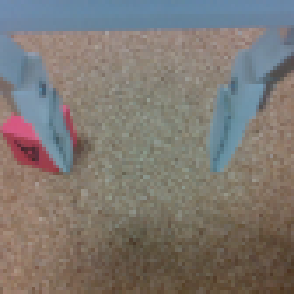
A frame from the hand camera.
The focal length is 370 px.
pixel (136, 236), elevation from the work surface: 0.0 inches.
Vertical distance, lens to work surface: 8.6 inches.
